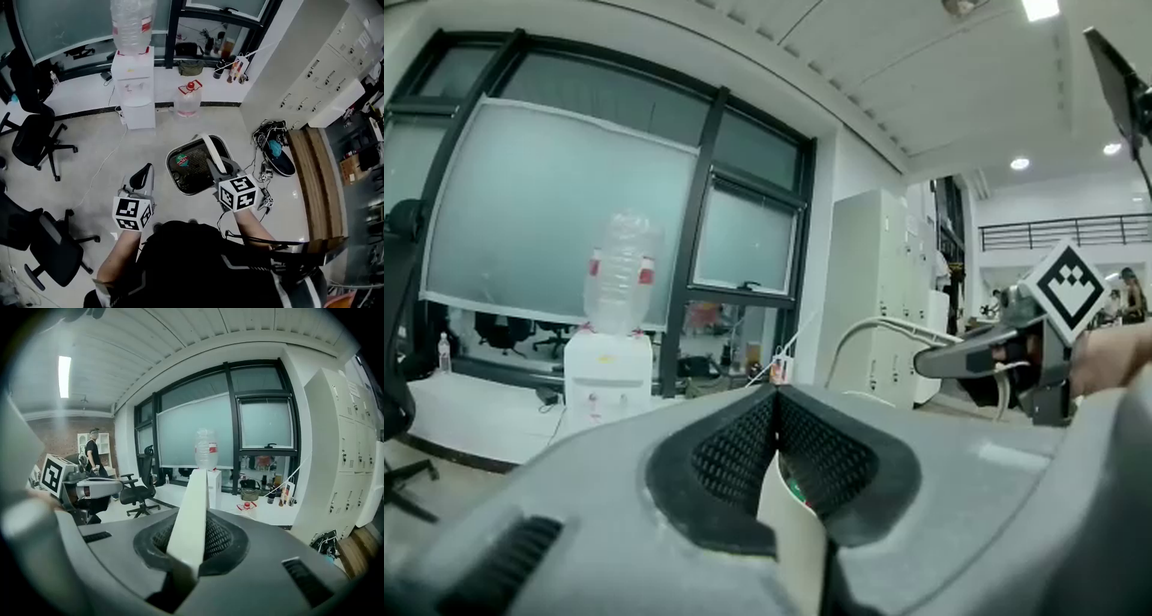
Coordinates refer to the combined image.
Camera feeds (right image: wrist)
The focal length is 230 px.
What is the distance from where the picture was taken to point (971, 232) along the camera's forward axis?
16.115 feet

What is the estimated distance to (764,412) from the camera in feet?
0.310

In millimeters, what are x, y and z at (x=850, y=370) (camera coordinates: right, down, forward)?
(516, 407, 1396)

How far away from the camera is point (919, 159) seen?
6.646 ft

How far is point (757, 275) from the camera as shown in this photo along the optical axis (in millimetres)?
1717

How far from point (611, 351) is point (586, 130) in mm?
1385

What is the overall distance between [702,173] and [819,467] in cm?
161.2

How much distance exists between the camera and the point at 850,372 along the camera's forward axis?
1.395 meters

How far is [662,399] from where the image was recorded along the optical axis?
4.295 feet

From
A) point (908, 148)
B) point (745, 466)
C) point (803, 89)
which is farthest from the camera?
point (908, 148)

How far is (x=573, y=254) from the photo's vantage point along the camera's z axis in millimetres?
1054

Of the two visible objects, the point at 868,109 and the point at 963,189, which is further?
the point at 963,189

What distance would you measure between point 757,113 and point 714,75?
488mm

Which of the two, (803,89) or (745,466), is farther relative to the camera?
(803,89)

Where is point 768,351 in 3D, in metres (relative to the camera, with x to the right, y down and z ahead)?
(0.006, 0.386, 2.040)

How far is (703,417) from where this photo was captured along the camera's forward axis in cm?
7.6

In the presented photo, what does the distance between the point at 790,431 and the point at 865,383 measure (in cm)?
139.6

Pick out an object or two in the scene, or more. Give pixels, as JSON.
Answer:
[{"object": "thin pale strip", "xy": [799, 557]}]
